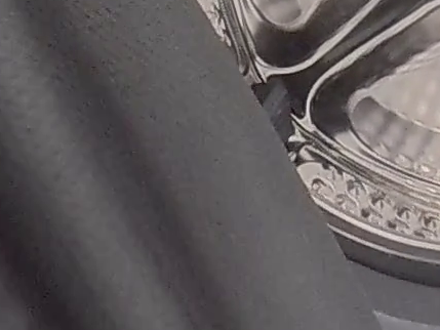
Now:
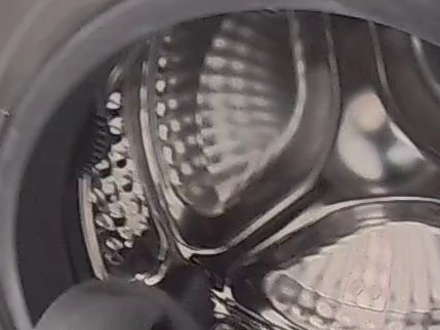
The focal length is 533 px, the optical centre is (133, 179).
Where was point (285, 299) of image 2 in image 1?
[372, 128]
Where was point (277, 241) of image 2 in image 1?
[364, 53]
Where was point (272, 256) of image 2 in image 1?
[357, 71]
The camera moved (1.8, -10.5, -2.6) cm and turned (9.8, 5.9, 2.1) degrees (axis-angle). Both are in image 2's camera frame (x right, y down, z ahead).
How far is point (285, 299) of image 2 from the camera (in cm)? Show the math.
In image 1: (372, 128)
Lens distortion: too large to triangulate
Estimated depth ≈ 55.0 cm
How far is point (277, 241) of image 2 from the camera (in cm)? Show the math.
In image 1: (364, 53)
Lens distortion: too large to triangulate
Estimated depth ≈ 53.3 cm
